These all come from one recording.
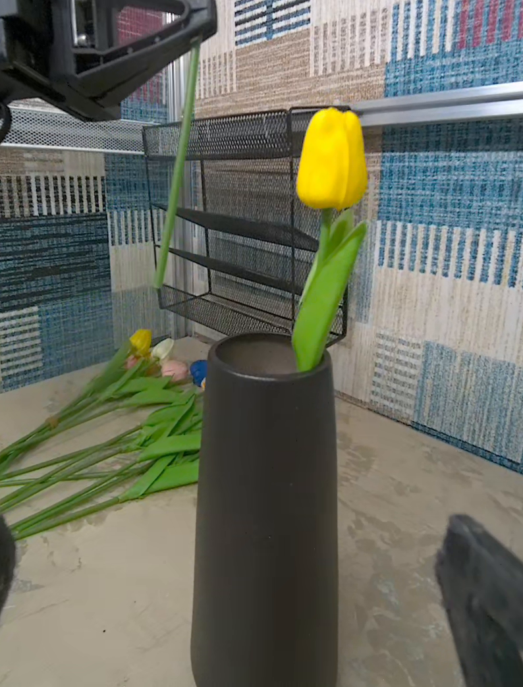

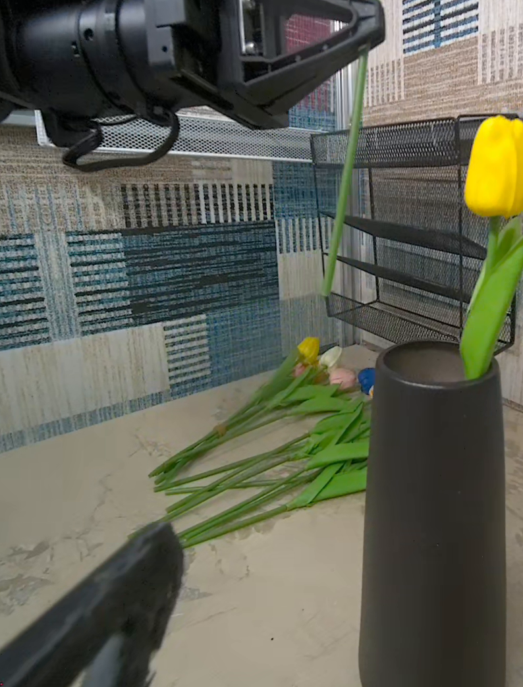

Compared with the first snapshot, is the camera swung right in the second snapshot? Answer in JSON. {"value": "no"}
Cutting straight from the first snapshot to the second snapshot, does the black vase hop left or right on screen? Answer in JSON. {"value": "right"}
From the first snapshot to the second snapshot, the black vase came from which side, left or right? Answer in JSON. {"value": "left"}
